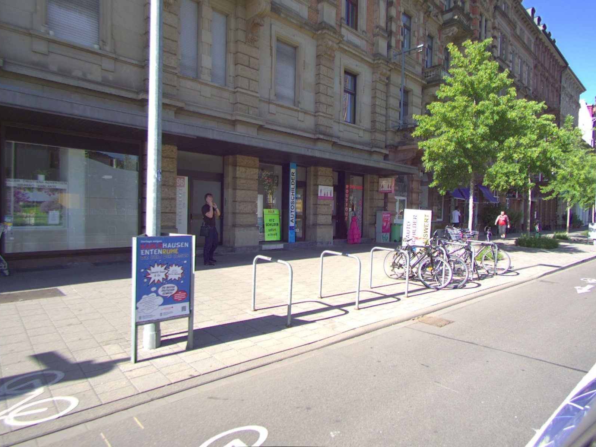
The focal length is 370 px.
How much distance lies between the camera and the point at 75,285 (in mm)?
6585

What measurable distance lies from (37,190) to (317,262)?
7.15 meters

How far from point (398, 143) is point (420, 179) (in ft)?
10.7

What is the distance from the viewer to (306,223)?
15.1 metres

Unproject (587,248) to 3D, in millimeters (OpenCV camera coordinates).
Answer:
(14010, 1145, 18515)

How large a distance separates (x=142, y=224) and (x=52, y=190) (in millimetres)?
2253

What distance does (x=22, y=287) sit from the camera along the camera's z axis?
6335 millimetres

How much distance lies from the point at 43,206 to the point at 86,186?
102 centimetres

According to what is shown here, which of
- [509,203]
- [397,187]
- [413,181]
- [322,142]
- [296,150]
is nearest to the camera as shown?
[296,150]

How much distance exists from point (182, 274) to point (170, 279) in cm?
62

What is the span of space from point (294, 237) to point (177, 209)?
471 cm

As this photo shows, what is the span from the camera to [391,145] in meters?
18.1

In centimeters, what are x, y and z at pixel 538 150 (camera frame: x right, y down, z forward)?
(1143, -333, 1805)

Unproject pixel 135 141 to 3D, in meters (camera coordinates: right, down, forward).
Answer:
(-4.26, -2.07, 9.47)

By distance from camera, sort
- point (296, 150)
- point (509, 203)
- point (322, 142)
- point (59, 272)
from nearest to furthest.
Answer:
point (59, 272) → point (296, 150) → point (322, 142) → point (509, 203)

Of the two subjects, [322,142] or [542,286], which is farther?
[322,142]

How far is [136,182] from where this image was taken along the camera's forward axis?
31.5 ft

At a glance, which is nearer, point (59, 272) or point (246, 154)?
point (59, 272)

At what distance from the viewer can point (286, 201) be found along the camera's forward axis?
13.9m

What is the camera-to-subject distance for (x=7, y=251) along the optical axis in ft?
25.3

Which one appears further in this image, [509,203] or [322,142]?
[509,203]

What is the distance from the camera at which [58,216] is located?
8.59 meters

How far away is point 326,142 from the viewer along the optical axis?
15022mm
